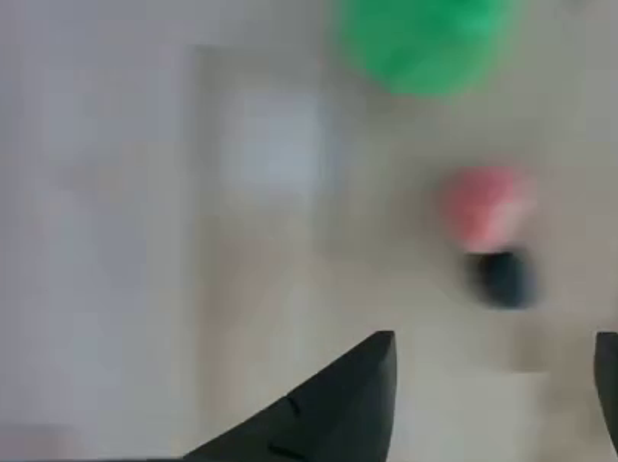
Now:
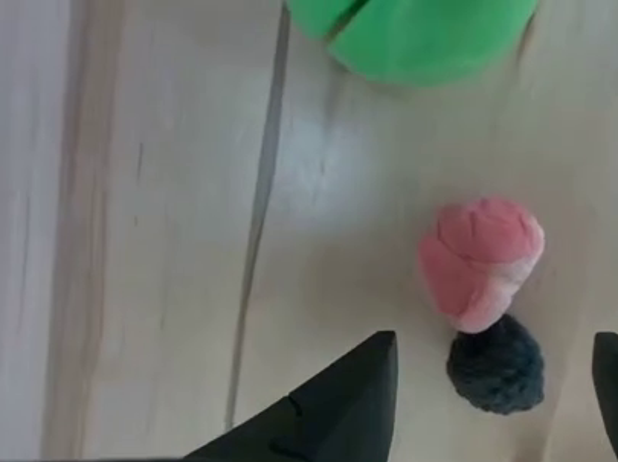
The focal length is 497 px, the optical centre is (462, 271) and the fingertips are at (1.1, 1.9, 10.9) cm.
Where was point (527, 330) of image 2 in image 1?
[521, 249]
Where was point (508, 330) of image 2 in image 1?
[506, 251]
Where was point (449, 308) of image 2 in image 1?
[468, 236]
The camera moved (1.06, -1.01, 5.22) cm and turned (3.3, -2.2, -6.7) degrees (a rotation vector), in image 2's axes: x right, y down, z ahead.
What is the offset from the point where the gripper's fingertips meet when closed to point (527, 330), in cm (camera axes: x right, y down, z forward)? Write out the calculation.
Same point in image 1: (521, 249)
Lens distortion: small
With the camera's turn undone = (521, 249) rotated by (-3.3, 2.2, 6.7) degrees = (541, 286)
Parallax in y = 286 - 330 = -44 px
Pixels from centre = 286 - 271 = 15 px
Depth = (focal length * move down - pixels from centre * move ahead) / parallax = (497 * (-1.01) - 15 * 5.22) / (-44) = (-501.97 - 78.3) / (-44) = -580.27 / (-44) = 13.2 cm
Right of the camera = (x - centre x) * depth / focal length = (527 - 462) * 13.2 / 497 = 1.7 cm
Down from the camera = (y - centre y) * depth / focal length = (330 - 271) * 13.2 / 497 = 1.6 cm
Offset = (right, down, depth) - fingertips = (1.7, 1.6, 13.2) - (1.1, 1.9, 10.9) = (0.6, -0.3, 2.3) cm
If I closed now, would that point be between the fingertips? no
